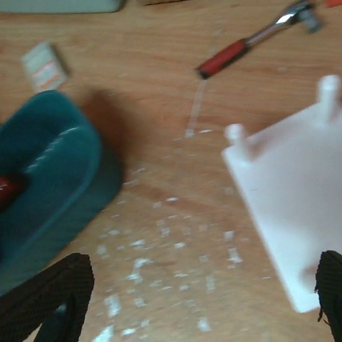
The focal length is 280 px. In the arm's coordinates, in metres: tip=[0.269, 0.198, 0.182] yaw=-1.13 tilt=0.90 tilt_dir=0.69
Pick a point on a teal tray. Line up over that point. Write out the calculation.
Teal tray: at (41, 193)
Where the gripper would land: (264, 276)
Gap right in the picture ≈ -0.279 m
Gap up in the picture ≈ 0.102 m
Picture right, in the arm's axes = (cos(yaw), sin(yaw)) = (cos(-1.13), sin(-1.13)) = (0.427, -0.904)
Picture up, in the arm's axes = (-sin(yaw), cos(yaw)) = (0.904, 0.427)
Move = gap right × picture right + gap up × picture up = -0.279 × (0.427, -0.904) + 0.102 × (0.904, 0.427) = (-0.027, 0.296) m
New position = tip + move = (0.269, 0.198) + (-0.027, 0.296) = (0.242, 0.494) m
Distance to move = √((-0.027)² + 0.296²) = 0.297 m
Lined up before the move (within 0.02 m)? 0.297 ≥ 0.02, so no
